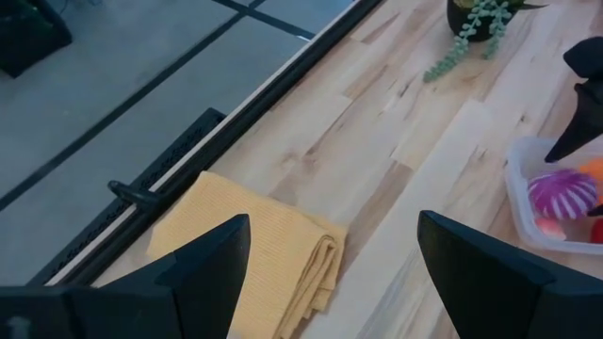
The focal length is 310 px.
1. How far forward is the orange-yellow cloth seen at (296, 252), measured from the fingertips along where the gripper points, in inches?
6.1 in
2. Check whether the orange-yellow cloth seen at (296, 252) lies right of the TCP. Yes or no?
No
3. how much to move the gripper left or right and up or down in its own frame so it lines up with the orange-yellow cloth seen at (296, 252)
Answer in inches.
Left by 0.7 in; down by 4.6 in
